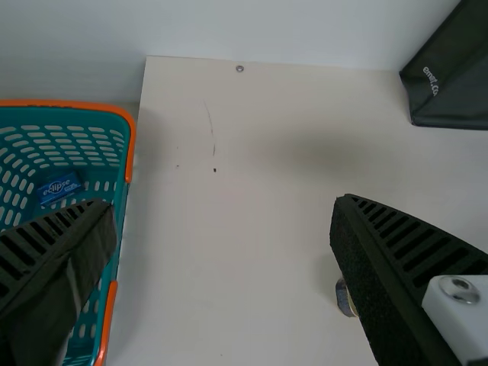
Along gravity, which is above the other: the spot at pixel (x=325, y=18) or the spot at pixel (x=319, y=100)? spot at pixel (x=325, y=18)
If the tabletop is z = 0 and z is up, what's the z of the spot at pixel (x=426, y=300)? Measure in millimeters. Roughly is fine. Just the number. 365
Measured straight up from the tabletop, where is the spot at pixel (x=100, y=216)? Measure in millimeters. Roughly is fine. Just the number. 327
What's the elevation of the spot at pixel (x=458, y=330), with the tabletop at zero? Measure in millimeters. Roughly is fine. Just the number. 372
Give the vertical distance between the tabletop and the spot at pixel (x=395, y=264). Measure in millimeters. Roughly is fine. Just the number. 356
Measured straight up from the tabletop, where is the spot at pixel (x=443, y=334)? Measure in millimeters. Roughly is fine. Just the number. 368
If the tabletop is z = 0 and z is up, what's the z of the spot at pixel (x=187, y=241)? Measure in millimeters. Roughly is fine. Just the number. 0
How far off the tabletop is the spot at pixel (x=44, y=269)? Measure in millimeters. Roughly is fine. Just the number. 347
